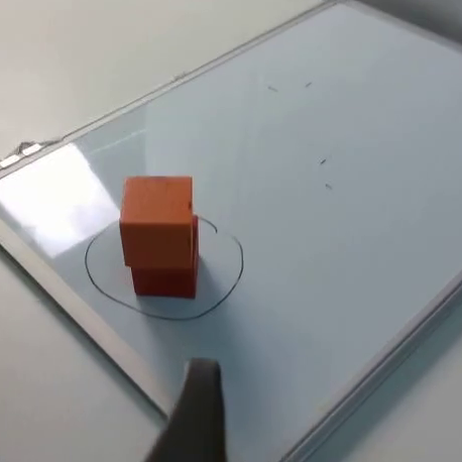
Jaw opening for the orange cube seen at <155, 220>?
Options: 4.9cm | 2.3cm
4.9cm

